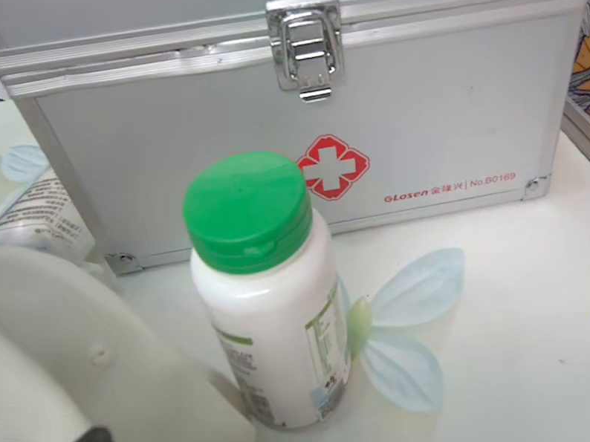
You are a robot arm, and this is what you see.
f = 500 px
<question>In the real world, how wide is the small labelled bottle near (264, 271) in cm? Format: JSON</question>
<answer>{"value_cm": 4.5}</answer>
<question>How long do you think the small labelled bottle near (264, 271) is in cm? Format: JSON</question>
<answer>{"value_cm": 10.9}</answer>
